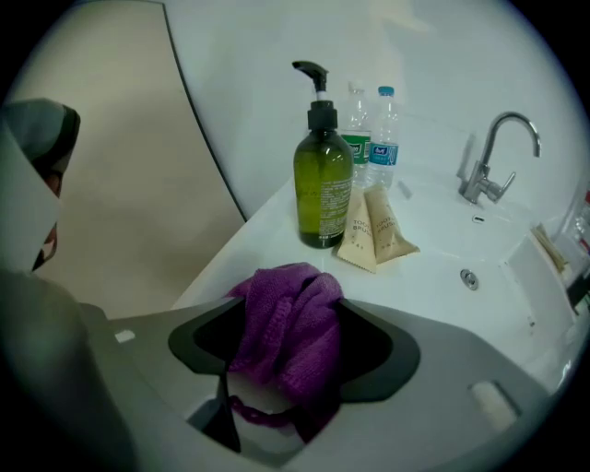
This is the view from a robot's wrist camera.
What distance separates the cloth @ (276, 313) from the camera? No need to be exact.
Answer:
7 centimetres.
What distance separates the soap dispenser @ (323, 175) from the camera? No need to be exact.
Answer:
12 centimetres.
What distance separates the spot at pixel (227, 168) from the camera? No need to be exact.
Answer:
47 centimetres.
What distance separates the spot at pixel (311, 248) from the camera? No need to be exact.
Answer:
17 centimetres.
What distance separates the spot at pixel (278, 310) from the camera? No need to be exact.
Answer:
7 centimetres.
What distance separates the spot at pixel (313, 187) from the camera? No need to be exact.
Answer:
13 centimetres.
